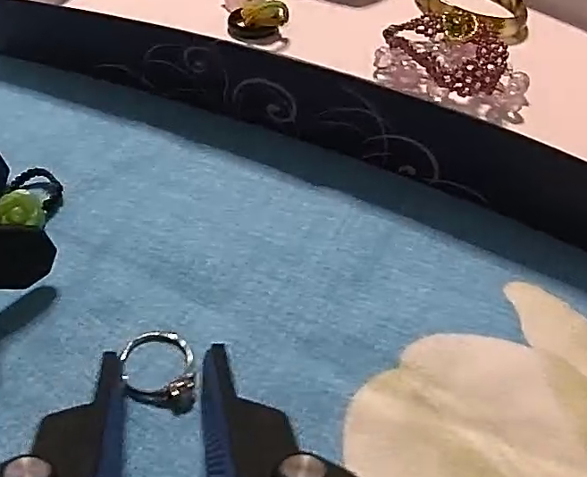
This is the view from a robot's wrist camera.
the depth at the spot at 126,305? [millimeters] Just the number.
138
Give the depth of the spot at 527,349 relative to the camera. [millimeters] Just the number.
140
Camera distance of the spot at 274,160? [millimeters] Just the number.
178
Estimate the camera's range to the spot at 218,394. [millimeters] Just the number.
103
